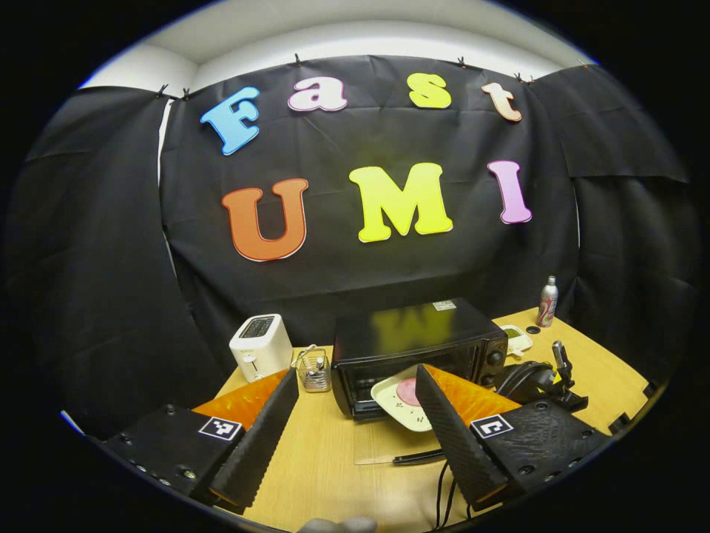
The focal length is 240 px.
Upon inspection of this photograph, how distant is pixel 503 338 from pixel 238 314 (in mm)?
791

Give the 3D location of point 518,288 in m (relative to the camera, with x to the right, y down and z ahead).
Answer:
(0.647, 0.094, 0.774)

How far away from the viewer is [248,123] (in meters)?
0.65

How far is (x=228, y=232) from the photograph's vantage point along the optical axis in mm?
702

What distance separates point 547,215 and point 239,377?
1.27 meters

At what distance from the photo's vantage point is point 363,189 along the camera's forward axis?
711mm

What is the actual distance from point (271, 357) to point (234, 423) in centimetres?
48.7

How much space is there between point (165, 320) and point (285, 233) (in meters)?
0.54

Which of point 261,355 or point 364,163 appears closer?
point 261,355

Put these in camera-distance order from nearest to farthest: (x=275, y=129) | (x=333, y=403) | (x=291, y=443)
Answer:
(x=291, y=443) → (x=333, y=403) → (x=275, y=129)

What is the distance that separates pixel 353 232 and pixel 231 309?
0.53 m

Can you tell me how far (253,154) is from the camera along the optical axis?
2.220ft

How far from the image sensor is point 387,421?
36.7 cm

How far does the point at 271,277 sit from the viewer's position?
0.73 metres

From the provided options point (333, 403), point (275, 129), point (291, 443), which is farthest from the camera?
point (275, 129)

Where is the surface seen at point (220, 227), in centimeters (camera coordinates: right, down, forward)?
(-45.3, -15.1, 69.7)

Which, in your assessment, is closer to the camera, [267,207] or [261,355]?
[261,355]

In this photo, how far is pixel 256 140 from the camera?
2.191ft

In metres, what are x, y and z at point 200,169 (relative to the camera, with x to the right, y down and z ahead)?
(-0.562, -0.403, 0.658)

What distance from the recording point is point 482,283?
76.1cm

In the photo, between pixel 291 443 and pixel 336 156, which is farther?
pixel 336 156

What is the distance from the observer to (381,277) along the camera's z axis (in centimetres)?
74.4

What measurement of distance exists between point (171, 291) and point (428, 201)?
93.3 cm
